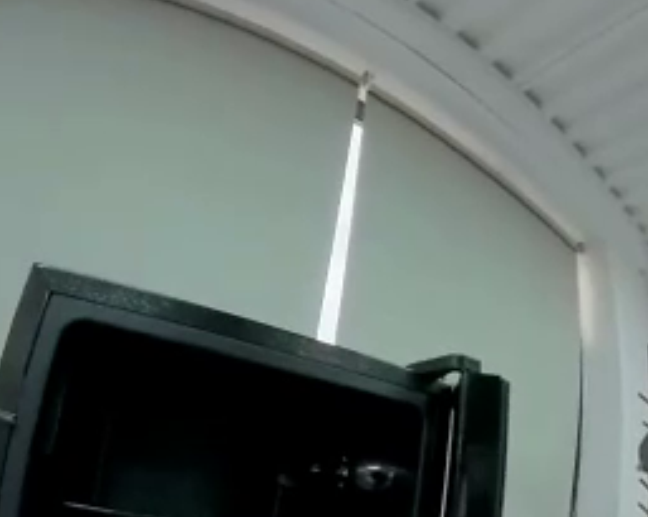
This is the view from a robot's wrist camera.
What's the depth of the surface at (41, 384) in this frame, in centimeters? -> 20.6 cm or so.
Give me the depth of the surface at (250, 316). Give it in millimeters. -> 1076 mm.
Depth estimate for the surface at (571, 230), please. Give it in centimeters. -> It's roughly 236.8 cm from the lens.
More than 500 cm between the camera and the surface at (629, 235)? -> no
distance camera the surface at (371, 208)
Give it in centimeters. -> It's about 151.0 cm away.
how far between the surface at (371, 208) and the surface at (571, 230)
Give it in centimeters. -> About 165.2 cm, straight-line.
